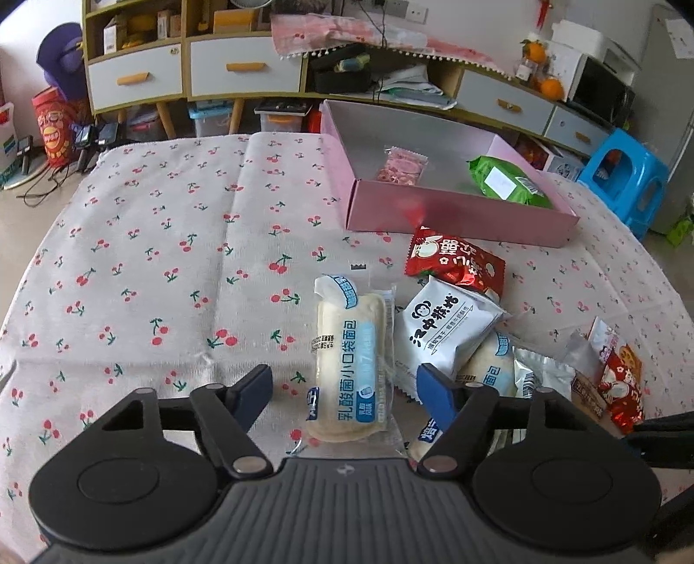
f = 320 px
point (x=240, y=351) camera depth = 17 cm
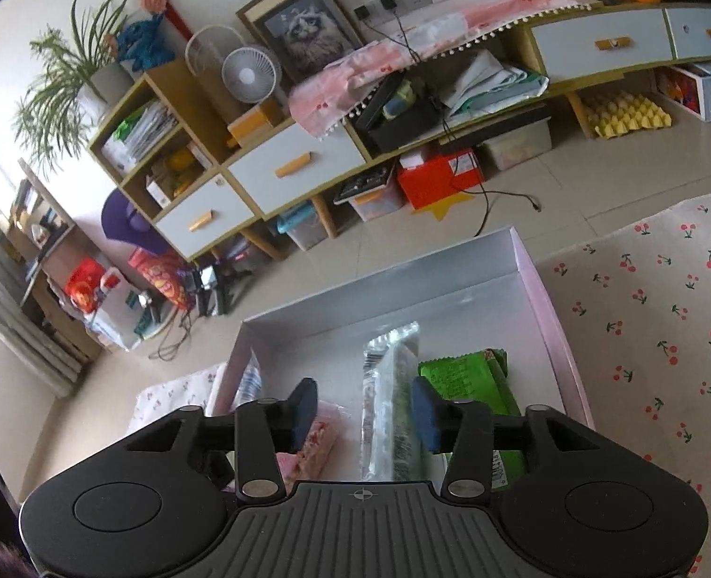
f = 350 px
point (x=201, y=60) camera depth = 89 cm
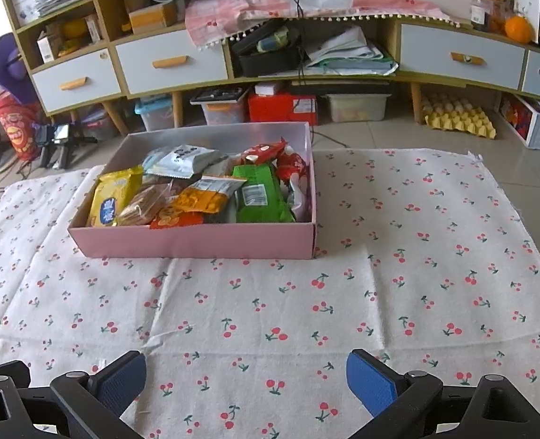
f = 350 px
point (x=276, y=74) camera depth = 107 cm
